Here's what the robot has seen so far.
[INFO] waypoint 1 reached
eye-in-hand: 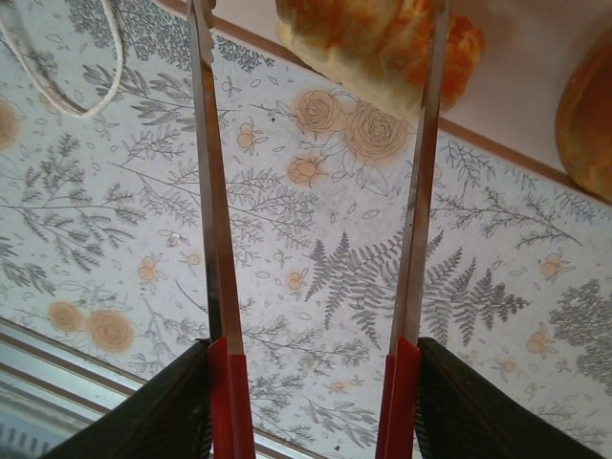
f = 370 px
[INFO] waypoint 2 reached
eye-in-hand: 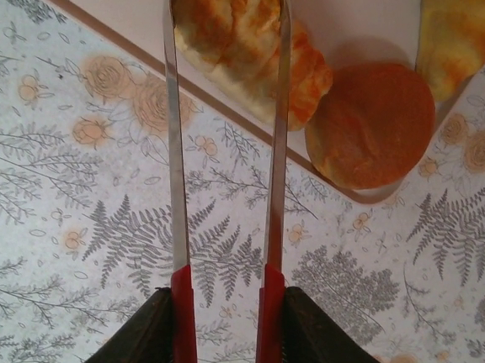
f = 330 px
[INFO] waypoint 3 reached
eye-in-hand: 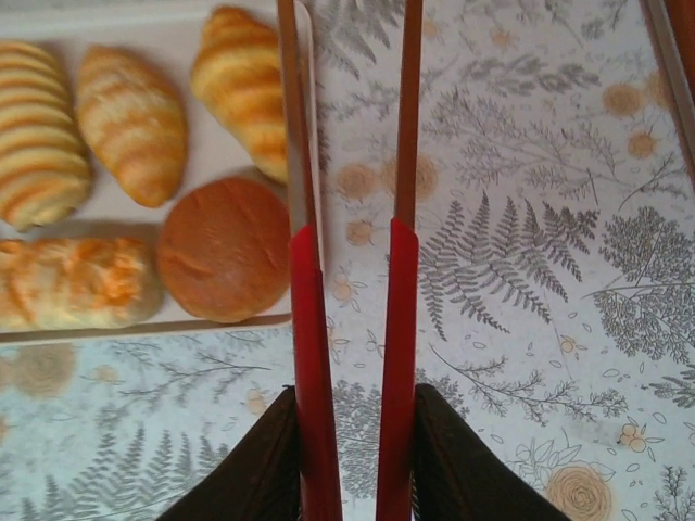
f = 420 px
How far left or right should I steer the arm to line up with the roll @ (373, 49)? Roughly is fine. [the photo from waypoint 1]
Looks like 3 cm right.

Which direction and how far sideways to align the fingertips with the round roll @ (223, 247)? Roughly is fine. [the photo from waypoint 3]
For the round roll @ (223, 247): 8 cm left.

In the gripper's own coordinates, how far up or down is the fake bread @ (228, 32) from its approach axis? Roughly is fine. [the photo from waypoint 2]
Shift 7 cm up to line up.

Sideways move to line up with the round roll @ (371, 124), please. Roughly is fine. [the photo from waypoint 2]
Probably 10 cm right.

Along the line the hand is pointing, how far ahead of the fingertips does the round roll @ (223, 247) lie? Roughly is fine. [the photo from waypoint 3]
About 16 cm, forward only.

